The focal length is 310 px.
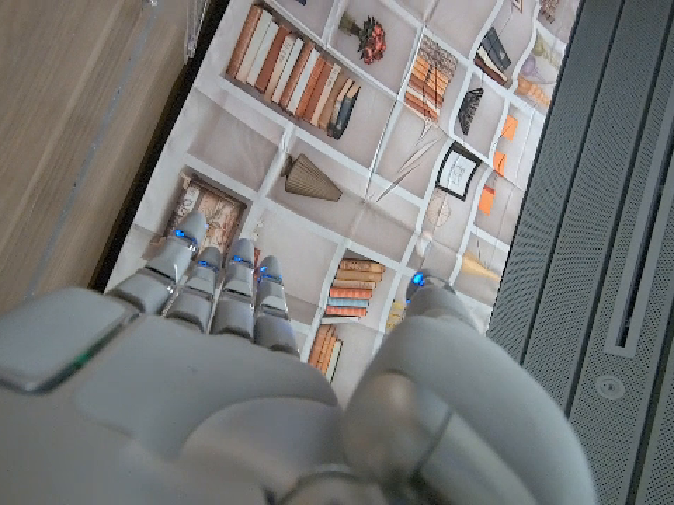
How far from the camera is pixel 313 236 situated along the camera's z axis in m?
0.661

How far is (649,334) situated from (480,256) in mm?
789

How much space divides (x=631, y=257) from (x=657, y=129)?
0.500 m

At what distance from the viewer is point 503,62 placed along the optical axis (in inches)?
34.84

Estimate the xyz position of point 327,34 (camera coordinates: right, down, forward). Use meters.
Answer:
(-0.024, -0.414, 0.653)

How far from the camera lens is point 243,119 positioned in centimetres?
57.3

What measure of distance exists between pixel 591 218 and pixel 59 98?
178.0 cm

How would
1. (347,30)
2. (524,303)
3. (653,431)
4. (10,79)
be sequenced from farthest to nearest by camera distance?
(524,303) → (653,431) → (347,30) → (10,79)

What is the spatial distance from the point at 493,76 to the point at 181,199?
2.682 feet

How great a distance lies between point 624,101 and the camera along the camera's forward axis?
1564 millimetres

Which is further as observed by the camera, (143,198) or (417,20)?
(417,20)

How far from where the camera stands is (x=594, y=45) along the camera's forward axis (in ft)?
5.876

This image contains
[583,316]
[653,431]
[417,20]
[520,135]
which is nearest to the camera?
[417,20]

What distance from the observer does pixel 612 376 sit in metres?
1.219

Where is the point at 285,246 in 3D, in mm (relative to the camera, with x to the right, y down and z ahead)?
(-109, -12, 634)

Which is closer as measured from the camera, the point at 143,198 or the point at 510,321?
the point at 143,198

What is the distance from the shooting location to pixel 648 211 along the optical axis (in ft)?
4.381

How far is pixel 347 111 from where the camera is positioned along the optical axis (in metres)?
0.679

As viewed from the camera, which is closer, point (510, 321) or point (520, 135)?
point (520, 135)

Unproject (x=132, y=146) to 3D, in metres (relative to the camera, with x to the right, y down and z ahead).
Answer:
(-0.308, -0.148, 0.433)

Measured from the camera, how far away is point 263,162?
597 millimetres

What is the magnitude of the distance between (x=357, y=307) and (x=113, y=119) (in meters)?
0.545

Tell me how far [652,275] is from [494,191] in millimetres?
807
